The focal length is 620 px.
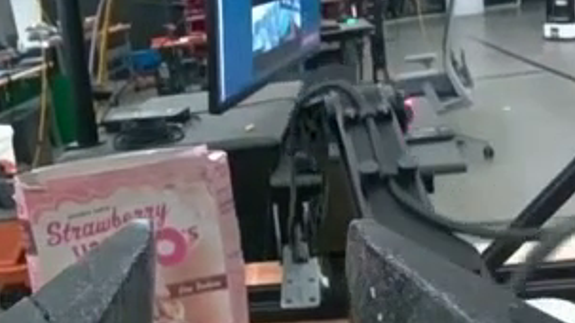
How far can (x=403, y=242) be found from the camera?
0.097m

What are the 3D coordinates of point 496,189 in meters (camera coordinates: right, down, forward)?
(1.120, 0.146, 3.560)

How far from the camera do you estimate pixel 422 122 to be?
1433 millimetres

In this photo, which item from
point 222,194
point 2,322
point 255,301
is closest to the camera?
point 2,322

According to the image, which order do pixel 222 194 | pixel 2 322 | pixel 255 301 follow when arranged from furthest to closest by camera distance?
pixel 255 301 → pixel 222 194 → pixel 2 322

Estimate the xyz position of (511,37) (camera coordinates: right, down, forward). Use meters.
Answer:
(2.059, -1.169, 6.045)

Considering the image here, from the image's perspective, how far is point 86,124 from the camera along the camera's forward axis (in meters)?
1.276

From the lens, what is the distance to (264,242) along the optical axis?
1.217 m

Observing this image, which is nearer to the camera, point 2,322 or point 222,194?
point 2,322

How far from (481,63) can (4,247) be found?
4.556 meters

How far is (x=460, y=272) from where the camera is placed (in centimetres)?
8.8

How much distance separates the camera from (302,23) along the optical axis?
57.07 inches

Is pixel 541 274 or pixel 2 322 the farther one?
pixel 541 274

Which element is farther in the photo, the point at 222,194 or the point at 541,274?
the point at 541,274

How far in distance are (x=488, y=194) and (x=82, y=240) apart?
315.1 centimetres

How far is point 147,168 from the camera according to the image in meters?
0.602

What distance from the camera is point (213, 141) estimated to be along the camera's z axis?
1.176 metres

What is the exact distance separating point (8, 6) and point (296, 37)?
480.4 centimetres

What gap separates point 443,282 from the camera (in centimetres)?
8.3

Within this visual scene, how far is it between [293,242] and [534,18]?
5830 mm

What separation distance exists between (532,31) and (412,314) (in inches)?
258.20

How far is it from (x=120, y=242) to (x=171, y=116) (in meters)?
1.276

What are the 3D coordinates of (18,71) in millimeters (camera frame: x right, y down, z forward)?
(-2204, -737, 4746)
